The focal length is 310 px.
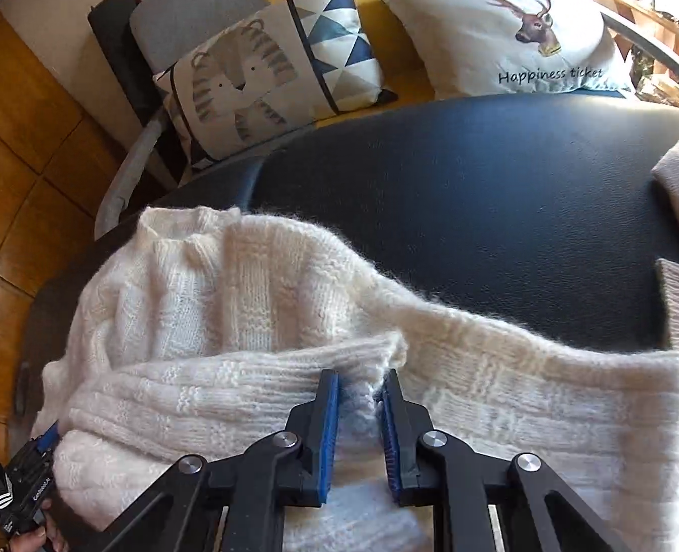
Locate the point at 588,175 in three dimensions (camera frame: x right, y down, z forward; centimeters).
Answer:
(17.5, -7.6, 15.9)

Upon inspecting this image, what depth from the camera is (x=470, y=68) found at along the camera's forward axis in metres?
0.44

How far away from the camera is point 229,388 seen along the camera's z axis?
5.09 inches

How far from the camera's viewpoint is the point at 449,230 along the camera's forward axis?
17.9 centimetres

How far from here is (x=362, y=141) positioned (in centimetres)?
24.5

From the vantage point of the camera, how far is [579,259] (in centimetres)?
14.1

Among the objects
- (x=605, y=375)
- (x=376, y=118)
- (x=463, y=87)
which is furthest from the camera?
(x=463, y=87)

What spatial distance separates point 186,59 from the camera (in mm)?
529

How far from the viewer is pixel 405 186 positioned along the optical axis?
20.6 centimetres

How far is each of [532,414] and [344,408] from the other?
93 millimetres

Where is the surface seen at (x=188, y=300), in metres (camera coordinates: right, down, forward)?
(-0.099, 0.015, 0.184)

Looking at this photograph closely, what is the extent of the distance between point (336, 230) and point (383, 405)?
0.439 ft

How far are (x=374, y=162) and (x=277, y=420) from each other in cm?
19.2

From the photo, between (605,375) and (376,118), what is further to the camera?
(376,118)

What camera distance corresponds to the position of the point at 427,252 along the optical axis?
0.584 feet

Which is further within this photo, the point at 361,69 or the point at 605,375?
the point at 361,69

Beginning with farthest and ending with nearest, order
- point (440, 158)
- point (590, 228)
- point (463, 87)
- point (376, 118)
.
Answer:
point (463, 87)
point (376, 118)
point (440, 158)
point (590, 228)

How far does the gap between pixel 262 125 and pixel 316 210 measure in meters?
0.49

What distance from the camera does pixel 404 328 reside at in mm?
140

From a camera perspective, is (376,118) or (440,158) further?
(376,118)

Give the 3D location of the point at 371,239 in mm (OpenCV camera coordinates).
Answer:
(20, -24, 196)

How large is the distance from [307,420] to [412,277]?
0.360 feet

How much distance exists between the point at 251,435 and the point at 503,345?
0.400 feet
